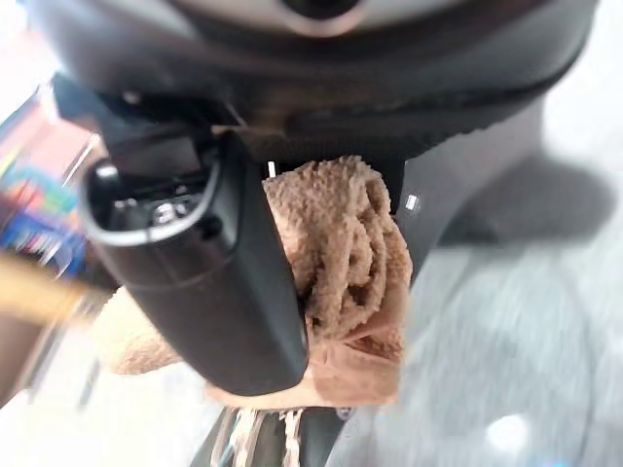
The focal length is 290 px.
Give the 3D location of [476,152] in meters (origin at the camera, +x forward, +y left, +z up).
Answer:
(0.136, -0.076, 0.042)

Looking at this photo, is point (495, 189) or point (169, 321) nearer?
point (169, 321)

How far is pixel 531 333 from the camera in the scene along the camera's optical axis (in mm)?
115

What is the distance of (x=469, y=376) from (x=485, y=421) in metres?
0.017

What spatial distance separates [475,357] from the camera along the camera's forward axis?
0.124m

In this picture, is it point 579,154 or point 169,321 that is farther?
point 579,154

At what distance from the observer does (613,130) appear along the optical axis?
0.366 feet

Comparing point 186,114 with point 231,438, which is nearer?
point 186,114

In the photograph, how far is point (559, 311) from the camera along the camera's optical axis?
0.111 metres

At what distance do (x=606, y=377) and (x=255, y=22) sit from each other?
0.469 feet

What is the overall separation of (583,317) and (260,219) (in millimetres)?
121

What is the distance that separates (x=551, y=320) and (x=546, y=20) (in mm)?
109

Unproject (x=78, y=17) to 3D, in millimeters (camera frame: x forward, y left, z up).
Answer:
(40, 32, 31)

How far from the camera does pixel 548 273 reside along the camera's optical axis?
0.384ft

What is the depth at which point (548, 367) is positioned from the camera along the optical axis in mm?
109

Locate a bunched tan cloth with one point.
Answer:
(346, 264)

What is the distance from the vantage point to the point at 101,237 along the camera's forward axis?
0.053 meters

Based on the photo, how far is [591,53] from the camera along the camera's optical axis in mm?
125
